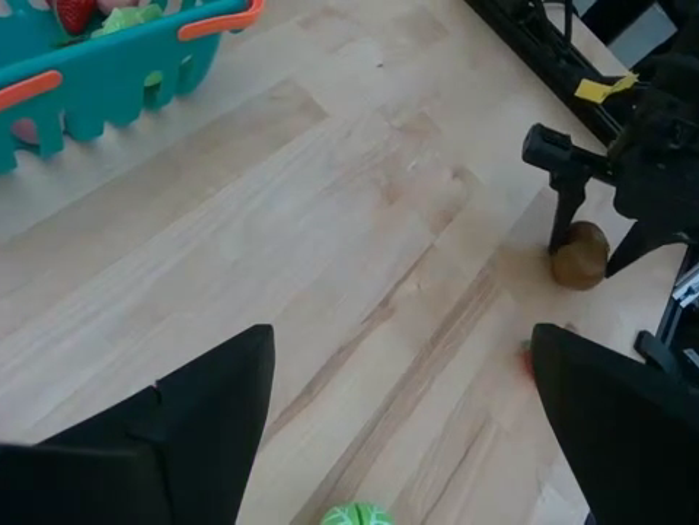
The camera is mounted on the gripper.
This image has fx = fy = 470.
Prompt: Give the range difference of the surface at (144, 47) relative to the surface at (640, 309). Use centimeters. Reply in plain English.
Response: Looks like -21.8 cm.

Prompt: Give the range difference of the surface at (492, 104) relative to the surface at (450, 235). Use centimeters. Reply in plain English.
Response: Looks like 9.7 cm.

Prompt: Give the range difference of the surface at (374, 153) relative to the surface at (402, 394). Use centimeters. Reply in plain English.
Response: Looks like 7.7 cm.

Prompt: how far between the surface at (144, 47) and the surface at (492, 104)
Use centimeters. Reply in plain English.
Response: Straight line: 37.1 cm.

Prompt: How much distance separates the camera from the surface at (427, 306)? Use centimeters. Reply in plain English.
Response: It's roughly 37.3 cm from the lens.

